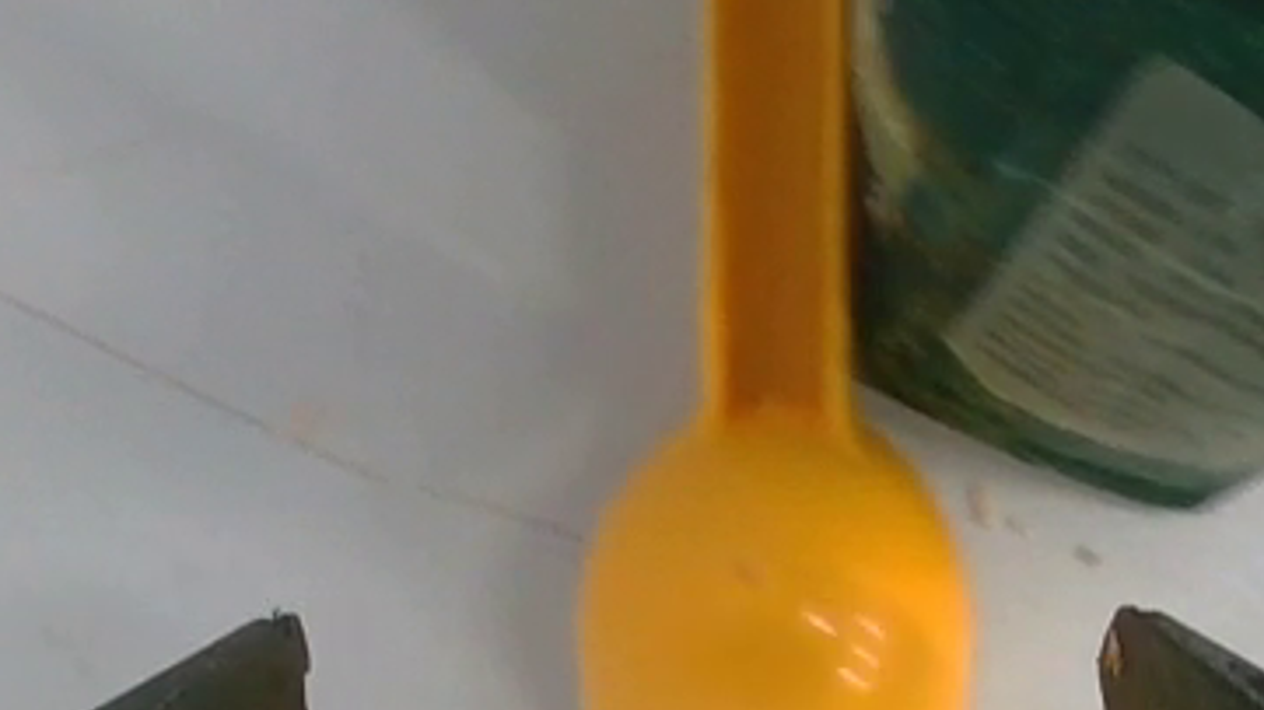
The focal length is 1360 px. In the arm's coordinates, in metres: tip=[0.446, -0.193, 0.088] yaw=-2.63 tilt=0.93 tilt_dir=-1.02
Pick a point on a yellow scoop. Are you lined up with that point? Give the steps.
Yellow scoop: at (775, 596)
Where the gripper would land if lowered vertically: (733, 568)
Gap right in the picture: about 0.006 m
Gap up in the picture: about -0.003 m
Picture right, in the arm's axes = (cos(yaw), sin(yaw)) = (cos(-2.63), sin(-2.63)) = (-0.872, -0.490)
Picture up, in the arm's axes = (-sin(yaw), cos(yaw)) = (0.490, -0.872)
Move = gap right * picture right + gap up * picture up = 0.006 * (-0.872, -0.490) + (-0.003) * (0.490, -0.872) = (-0.007, 0.000) m
Target = tip + move = (0.446, -0.193) + (-0.007, 0.000) = (0.439, -0.193) m
Length of the move = sqrt((-0.007)^2 + 0.000^2) = 0.007 m
Lined up (within 0.02 m)? 0.007 < 0.02, so yes
